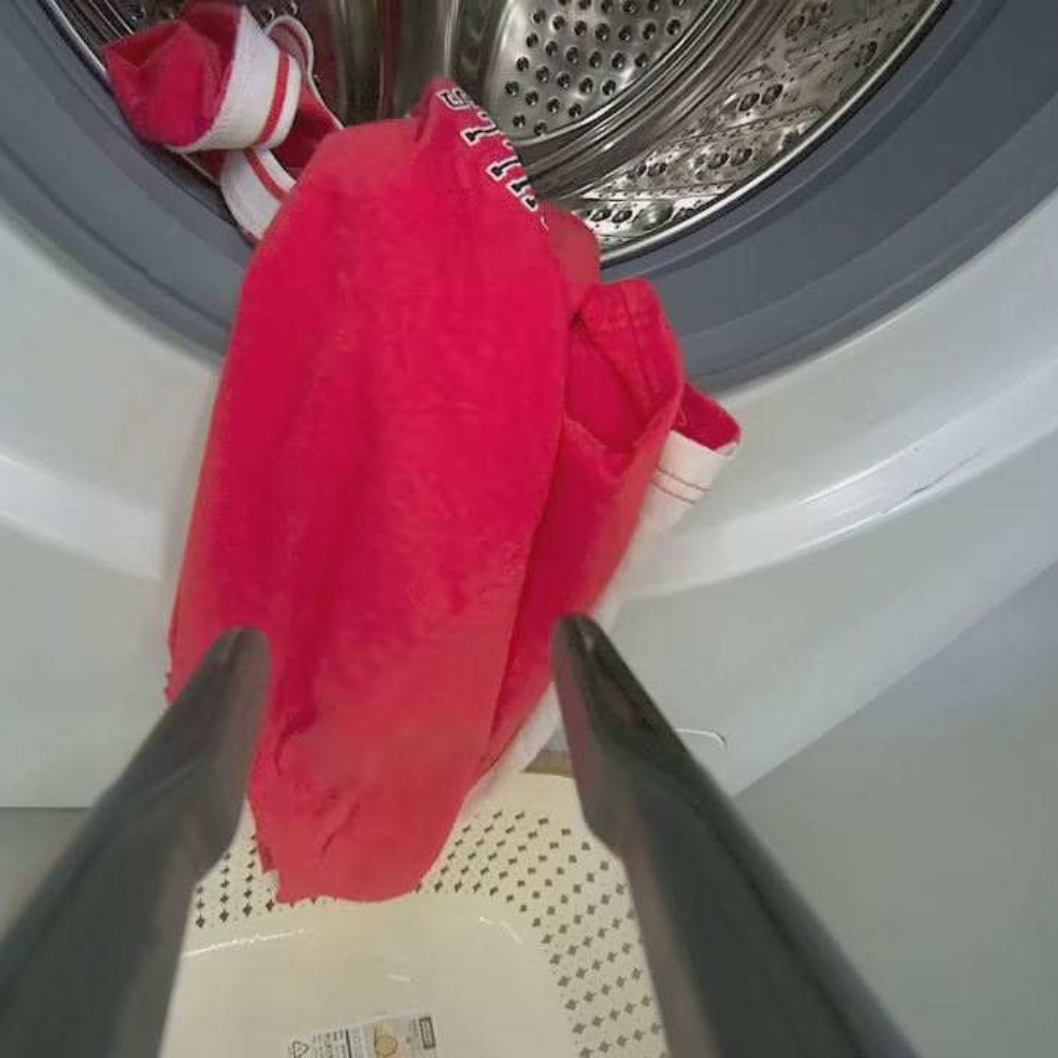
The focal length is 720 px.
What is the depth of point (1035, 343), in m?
0.222
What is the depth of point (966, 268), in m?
0.202
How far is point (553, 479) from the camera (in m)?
0.191
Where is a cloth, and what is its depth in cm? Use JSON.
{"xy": [453, 401], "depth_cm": 17.9}
